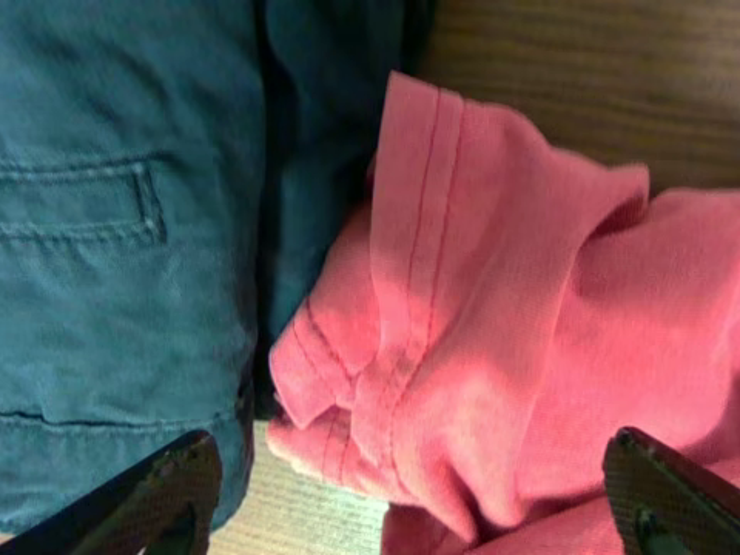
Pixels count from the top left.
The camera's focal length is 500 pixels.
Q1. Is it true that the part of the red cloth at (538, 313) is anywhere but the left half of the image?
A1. yes

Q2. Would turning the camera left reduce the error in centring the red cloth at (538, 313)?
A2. no

